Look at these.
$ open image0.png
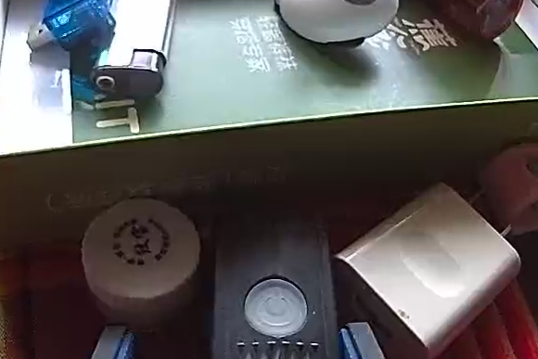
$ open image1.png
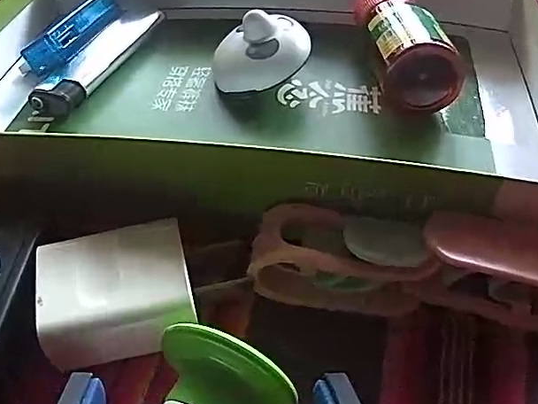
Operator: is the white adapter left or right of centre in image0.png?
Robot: right
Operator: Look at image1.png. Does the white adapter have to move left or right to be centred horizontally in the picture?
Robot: right
